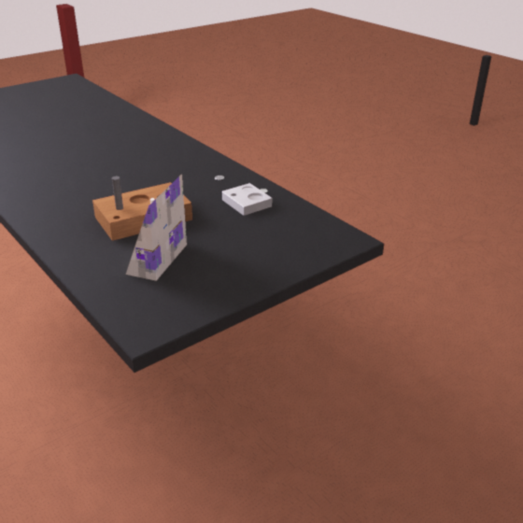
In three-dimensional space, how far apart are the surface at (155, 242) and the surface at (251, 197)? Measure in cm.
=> approx. 34.1 cm
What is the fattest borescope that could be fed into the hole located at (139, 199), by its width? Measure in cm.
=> approx. 4.2 cm
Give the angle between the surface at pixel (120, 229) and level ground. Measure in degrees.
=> approx. 90 deg
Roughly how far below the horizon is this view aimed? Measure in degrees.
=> approx. 33 deg
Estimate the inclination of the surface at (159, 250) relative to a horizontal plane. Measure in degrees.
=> approx. 90 deg
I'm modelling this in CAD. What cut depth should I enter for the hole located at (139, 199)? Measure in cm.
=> approx. 0.9 cm
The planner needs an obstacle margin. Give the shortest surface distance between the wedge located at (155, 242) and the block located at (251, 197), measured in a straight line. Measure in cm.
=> approx. 16.3 cm
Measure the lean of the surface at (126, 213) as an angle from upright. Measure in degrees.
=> approx. 88 deg
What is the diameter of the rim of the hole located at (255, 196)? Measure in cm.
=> approx. 3.7 cm
